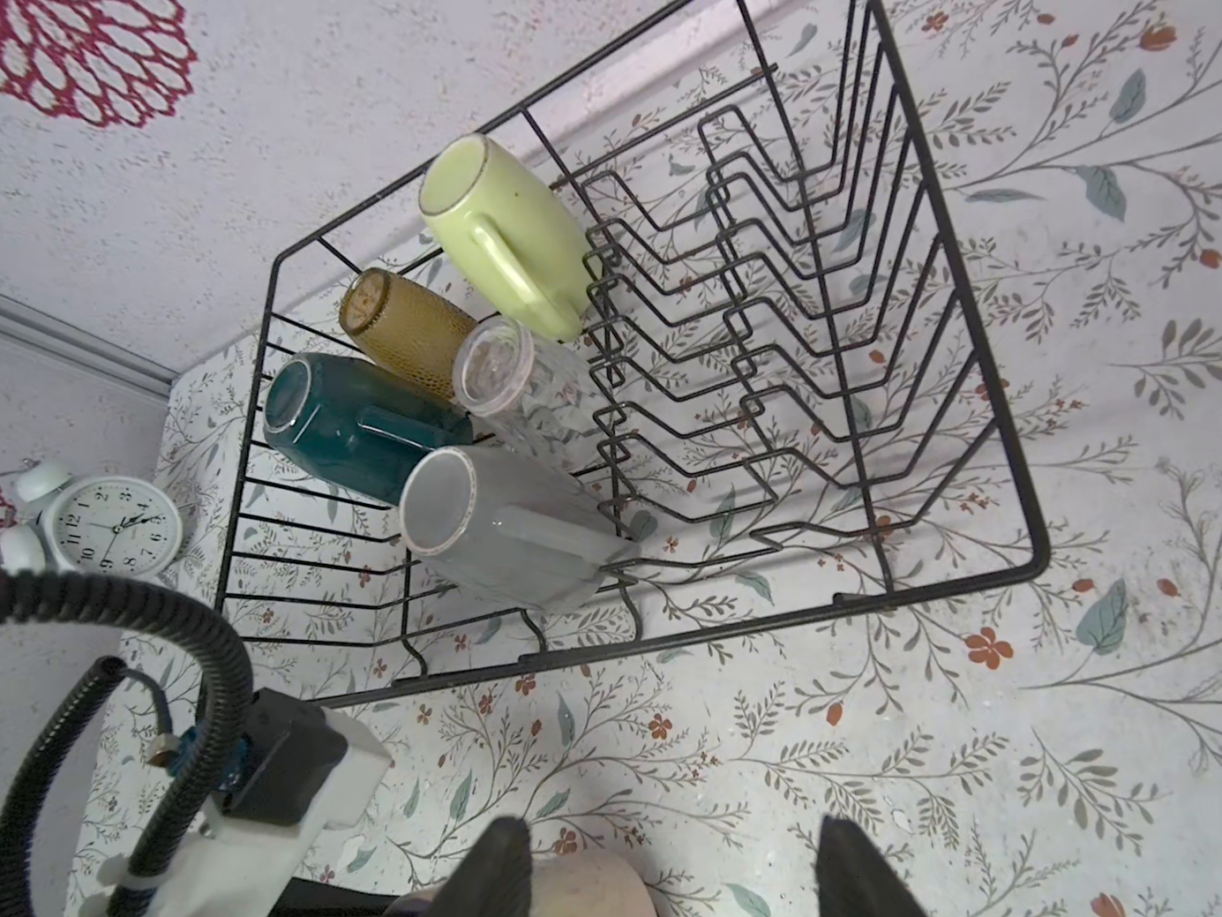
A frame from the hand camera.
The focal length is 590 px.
If the amber tumbler were dragged vertically to the bottom of the photo, would the bottom-left quarter contain it?
[1] no
[2] yes
Answer:
2
After rotating the photo 90 degrees counterclockwise, is the white twin-bell alarm clock higher or lower than the amber tumbler?
[1] higher
[2] lower
Answer:
2
To touch the lime-green mug, would the camera have to travel farther than the white twin-bell alarm clock is from it?
[1] no
[2] yes
Answer:
1
From the camera's view, is the claim 'the white twin-bell alarm clock is not left of the lime-green mug' mistaken?
[1] no
[2] yes
Answer:
2
Suppose the lime-green mug were placed in the white twin-bell alarm clock's spot. Would it appear larger in the camera image than it does now?
[1] yes
[2] no
Answer:
2
